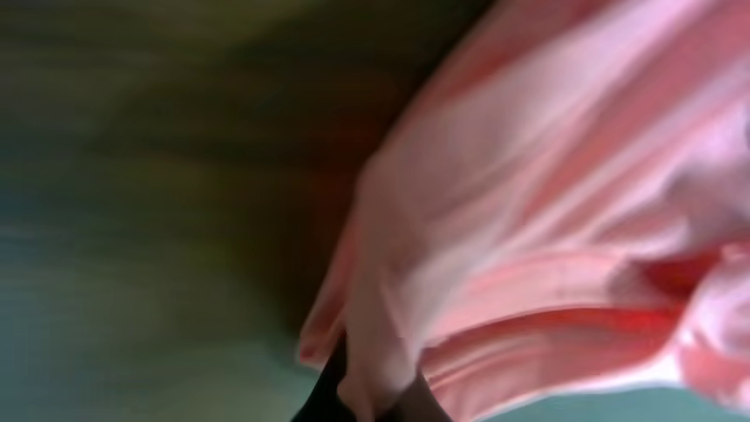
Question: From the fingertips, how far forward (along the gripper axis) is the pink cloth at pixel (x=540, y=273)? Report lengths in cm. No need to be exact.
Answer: 4 centimeters

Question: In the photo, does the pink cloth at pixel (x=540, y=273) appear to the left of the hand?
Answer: no

